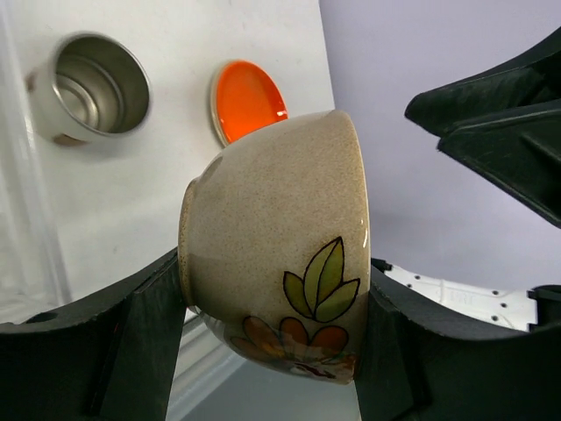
**Question:** Which object lies further away from the lens, the point at (112, 146) or the point at (417, 42)?
1) the point at (112, 146) 2) the point at (417, 42)
**Answer:** 2)

**Question:** how far the point at (554, 115) from the point at (417, 42)
1) 103.9 cm 2) 298.4 cm 3) 176.1 cm 4) 61.3 cm
**Answer:** 4)

**Question:** Distance between the point at (547, 261) and the point at (112, 146) please
1) 75.5 cm 2) 42.1 cm 3) 23.4 cm
**Answer:** 1)

**Question:** ok so the point at (17, 94) and the point at (266, 345), which one is further away from the camera in this shot
1) the point at (17, 94) 2) the point at (266, 345)
**Answer:** 1)

**Question:** What's the range from the camera to the point at (554, 115)?
1) 51.2 cm 2) 14.6 cm 3) 27.4 cm 4) 7.8 cm
**Answer:** 2)

